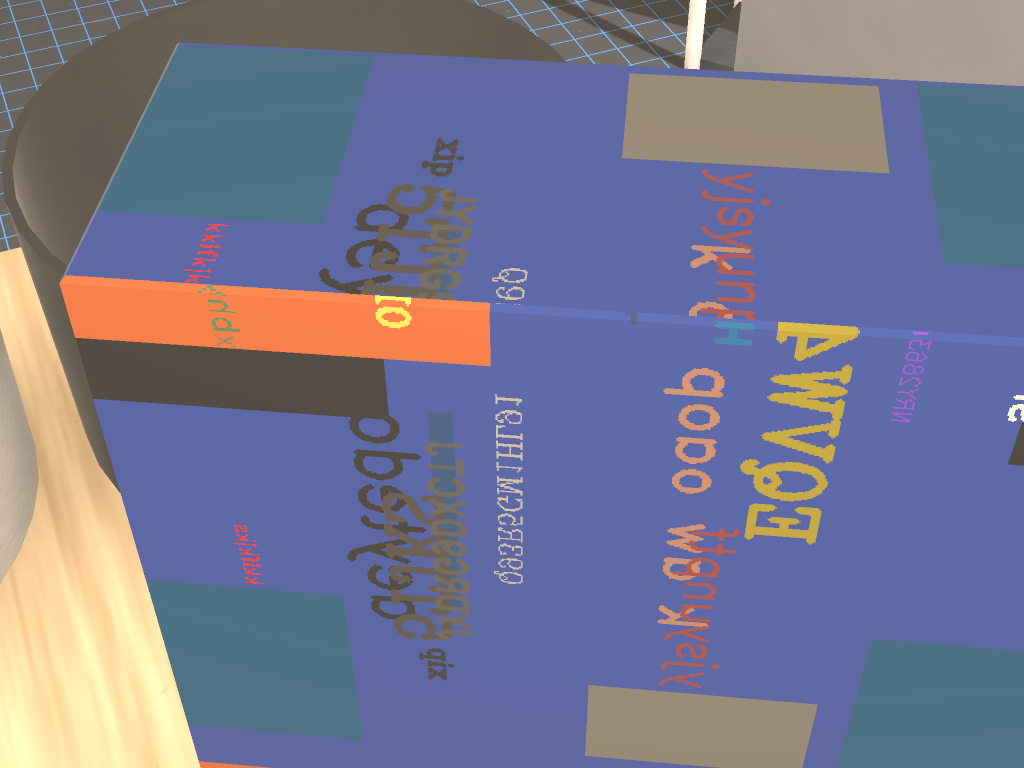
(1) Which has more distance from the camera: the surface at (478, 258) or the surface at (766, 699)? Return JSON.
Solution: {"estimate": "surface at (766, 699)"}
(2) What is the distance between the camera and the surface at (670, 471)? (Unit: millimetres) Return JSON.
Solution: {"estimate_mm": 210}
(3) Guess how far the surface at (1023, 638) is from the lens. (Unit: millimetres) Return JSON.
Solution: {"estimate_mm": 229}
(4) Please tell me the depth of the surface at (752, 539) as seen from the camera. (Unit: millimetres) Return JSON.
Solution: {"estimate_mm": 219}
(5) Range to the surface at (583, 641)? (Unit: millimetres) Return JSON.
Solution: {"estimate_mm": 241}
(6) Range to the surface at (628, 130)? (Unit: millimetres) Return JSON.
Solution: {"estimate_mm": 220}
